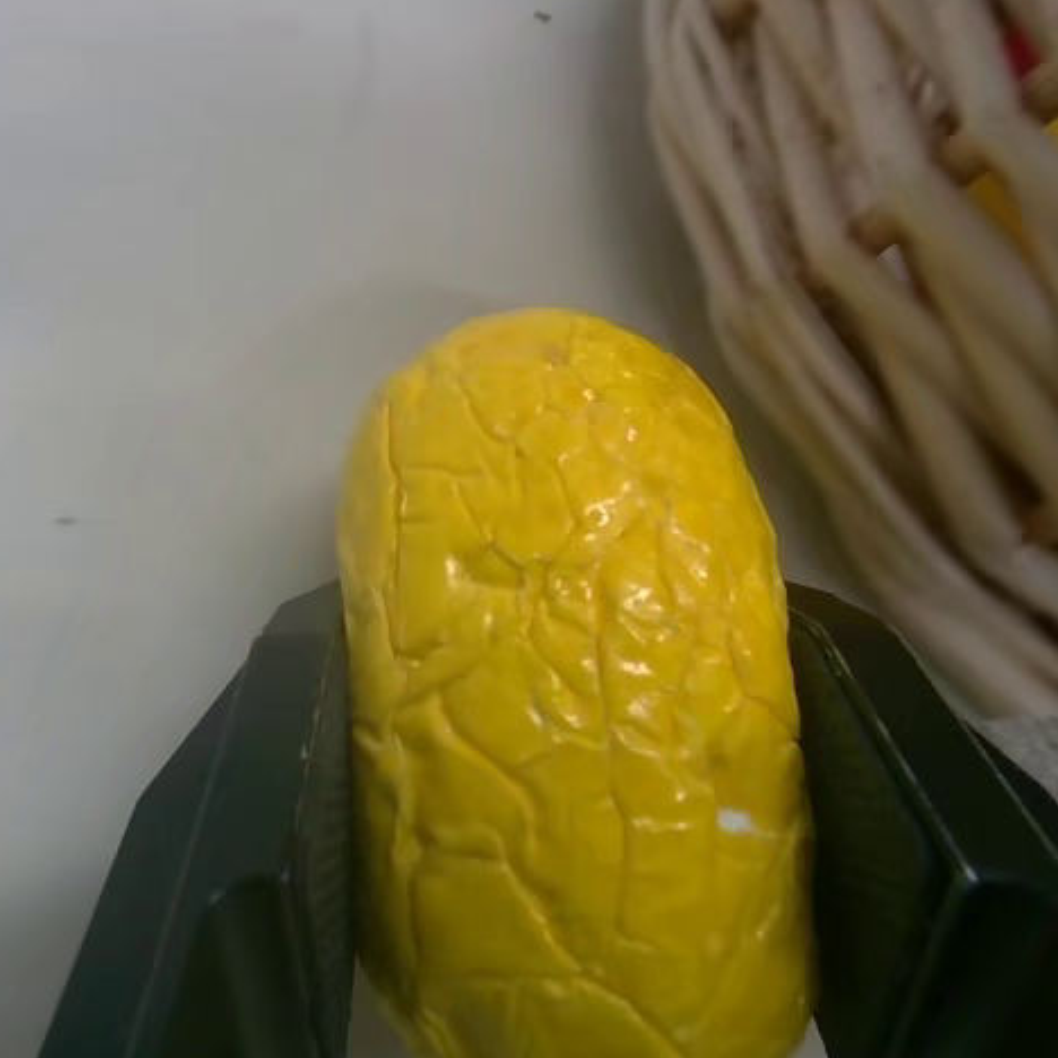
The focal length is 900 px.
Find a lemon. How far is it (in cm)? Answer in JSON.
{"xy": [582, 810], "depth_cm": 6.5}
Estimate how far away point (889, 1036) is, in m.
0.064
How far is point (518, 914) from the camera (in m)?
0.065
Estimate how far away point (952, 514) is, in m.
0.104
